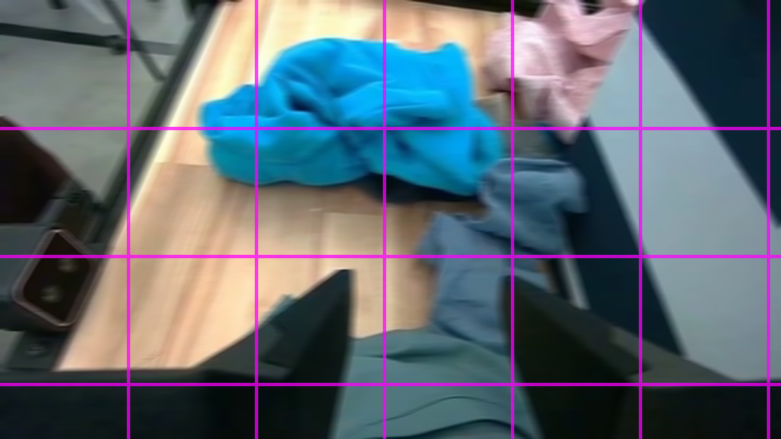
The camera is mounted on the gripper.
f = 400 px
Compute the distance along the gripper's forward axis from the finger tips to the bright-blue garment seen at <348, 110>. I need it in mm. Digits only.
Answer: 176
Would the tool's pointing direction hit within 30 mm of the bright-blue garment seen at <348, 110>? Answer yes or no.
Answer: no
